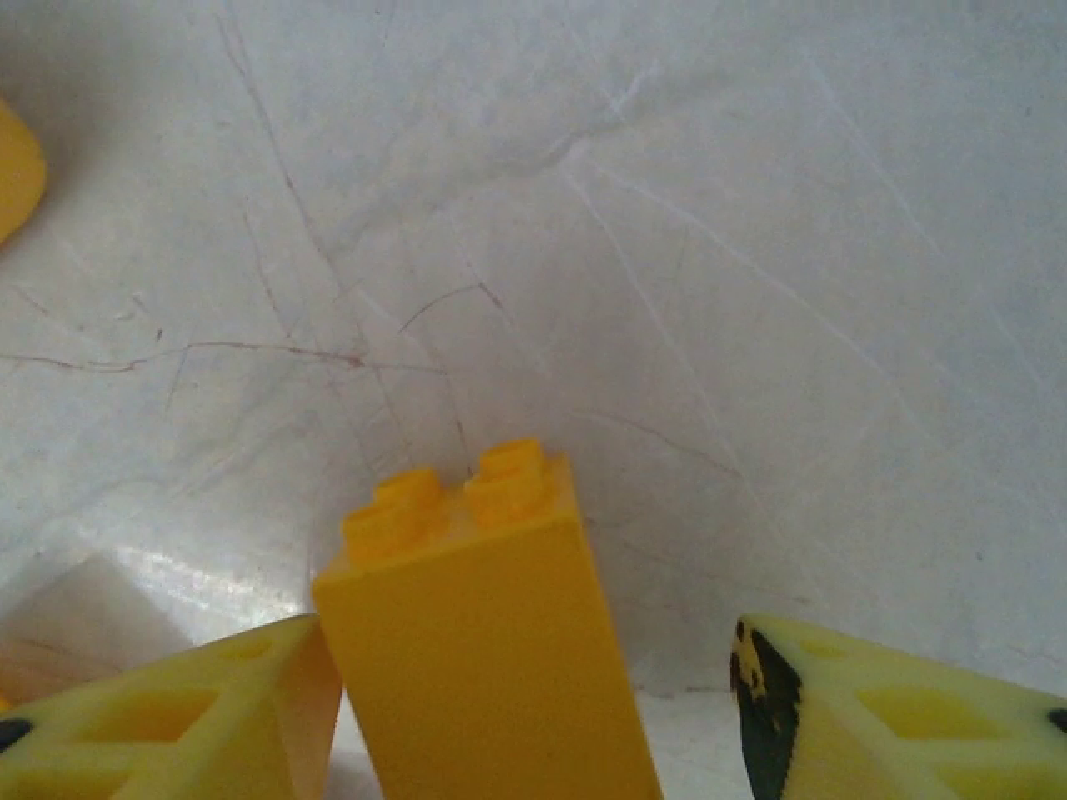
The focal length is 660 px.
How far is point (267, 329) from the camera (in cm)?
10.1
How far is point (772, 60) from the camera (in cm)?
9.4
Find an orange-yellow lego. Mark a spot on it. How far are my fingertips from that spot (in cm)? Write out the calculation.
Where the fingertips would meet: pixel (536, 649), depth ≈ 9.3 cm
Orange-yellow lego: pixel (460, 600), depth ≈ 7.3 cm
Forward = object depth - fingertip depth = 7.3 - 9.3 = -2.0 cm
Right of the fingertips ≈ -0.9 cm
Down from the fingertips ≈ -1.3 cm
Distance = sqrt(forward^2 + right^2 + down^2) = sqrt((-2.0)^2 + (-0.9)^2 + (-1.3)^2) = 2.5 cm
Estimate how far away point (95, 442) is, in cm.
10.5
